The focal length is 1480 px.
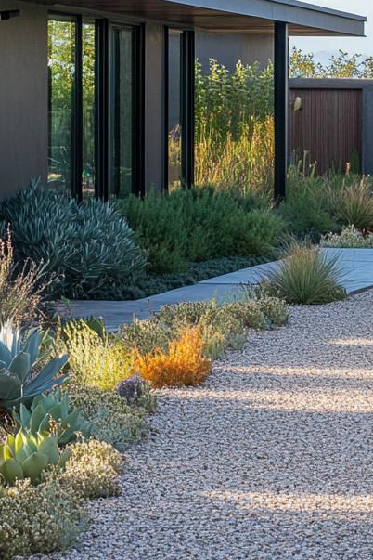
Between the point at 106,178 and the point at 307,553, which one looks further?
the point at 106,178

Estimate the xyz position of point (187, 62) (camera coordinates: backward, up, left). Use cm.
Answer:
(-2030, 298, -2)

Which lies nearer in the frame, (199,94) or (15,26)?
(15,26)

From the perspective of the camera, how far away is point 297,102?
2549 cm

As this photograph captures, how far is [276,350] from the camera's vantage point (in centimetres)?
1085

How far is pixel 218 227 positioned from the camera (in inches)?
665

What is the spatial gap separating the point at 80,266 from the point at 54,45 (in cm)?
371

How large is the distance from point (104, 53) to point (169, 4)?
65.7 inches

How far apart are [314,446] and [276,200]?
12339 mm

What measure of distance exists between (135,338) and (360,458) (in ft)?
10.2

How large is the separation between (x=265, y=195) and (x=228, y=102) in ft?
6.83

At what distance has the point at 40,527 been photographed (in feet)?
18.5

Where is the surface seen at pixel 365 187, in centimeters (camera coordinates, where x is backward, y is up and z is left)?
(-2101, 132, -255)

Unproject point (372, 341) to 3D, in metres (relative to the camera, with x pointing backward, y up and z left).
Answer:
(-11.22, -0.47, -1.41)

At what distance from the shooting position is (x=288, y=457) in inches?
293

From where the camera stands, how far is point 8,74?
48.7 ft

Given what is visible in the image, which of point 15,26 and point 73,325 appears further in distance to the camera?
point 15,26

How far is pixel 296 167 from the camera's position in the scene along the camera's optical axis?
2236cm

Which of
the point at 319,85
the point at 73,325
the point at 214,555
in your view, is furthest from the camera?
the point at 319,85

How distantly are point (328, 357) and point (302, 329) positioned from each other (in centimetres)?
143

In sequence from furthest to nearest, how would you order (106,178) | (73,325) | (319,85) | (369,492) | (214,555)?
(319,85) → (106,178) → (73,325) → (369,492) → (214,555)

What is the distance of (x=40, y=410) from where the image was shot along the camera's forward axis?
23.4 feet

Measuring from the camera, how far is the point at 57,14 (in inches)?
635
